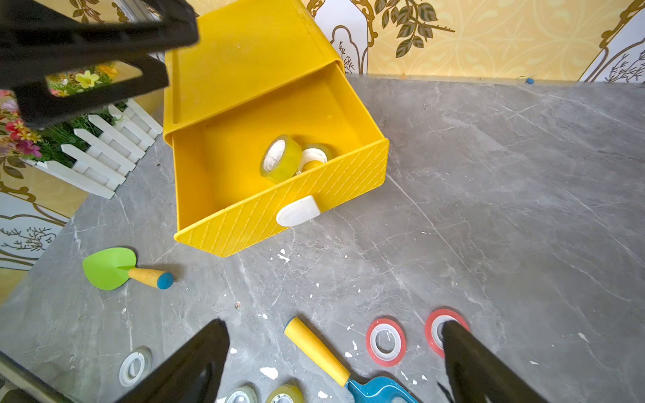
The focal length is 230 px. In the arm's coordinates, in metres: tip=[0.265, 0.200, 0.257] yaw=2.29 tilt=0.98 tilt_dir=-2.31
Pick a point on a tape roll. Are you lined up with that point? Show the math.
Tape roll: at (390, 358)
Where the gripper would land if lowered straight down: (361, 336)
Error right in the picture: about 0.035 m
Error up in the picture: about -0.022 m
Picture right, in the arm's axes = (cos(yaw), sin(yaw)) = (cos(2.29), sin(2.29)) = (-0.659, 0.752)
Picture up, in the arm's axes = (-sin(yaw), cos(yaw)) = (-0.752, -0.659)
Move = error right * picture right + error up * picture up = 0.035 * (-0.659, 0.752) + (-0.022) * (-0.752, -0.659) = (-0.007, 0.041) m
New position = tip + move = (0.265, 0.200) + (-0.007, 0.041) = (0.258, 0.241) m
Length of the move = sqrt((-0.007)^2 + 0.041^2) = 0.042 m
Lined up (within 0.02 m)? 0.042 >= 0.02, so no
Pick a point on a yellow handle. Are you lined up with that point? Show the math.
Yellow handle: at (296, 330)
Where the gripper would land if lowered straight down: (361, 336)
Error right in the picture: about -0.084 m
Error up in the picture: about 0.006 m
Picture right, in the arm's axes = (cos(yaw), sin(yaw)) = (cos(2.29), sin(2.29)) = (-0.659, 0.752)
Picture up, in the arm's axes = (-sin(yaw), cos(yaw)) = (-0.752, -0.659)
Move = error right * picture right + error up * picture up = -0.084 * (-0.659, 0.752) + 0.006 * (-0.752, -0.659) = (0.051, -0.067) m
New position = tip + move = (0.265, 0.200) + (0.051, -0.067) = (0.316, 0.133) m
Length of the move = sqrt(0.051^2 + (-0.067)^2) = 0.084 m
Lined up (within 0.02 m)? 0.084 >= 0.02, so no
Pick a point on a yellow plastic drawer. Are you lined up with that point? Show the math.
Yellow plastic drawer: at (238, 213)
Where the gripper would land if lowered straight down: (361, 336)
Error right in the picture: about -0.082 m
Error up in the picture: about 0.078 m
Picture right, in the arm's axes = (cos(yaw), sin(yaw)) = (cos(2.29), sin(2.29)) = (-0.659, 0.752)
Picture up, in the arm's axes = (-sin(yaw), cos(yaw)) = (-0.752, -0.659)
Move = error right * picture right + error up * picture up = -0.082 * (-0.659, 0.752) + 0.078 * (-0.752, -0.659) = (-0.005, -0.113) m
New position = tip + move = (0.265, 0.200) + (-0.005, -0.113) = (0.260, 0.087) m
Length of the move = sqrt((-0.005)^2 + (-0.113)^2) = 0.113 m
Lined up (within 0.02 m)? 0.113 >= 0.02, so no
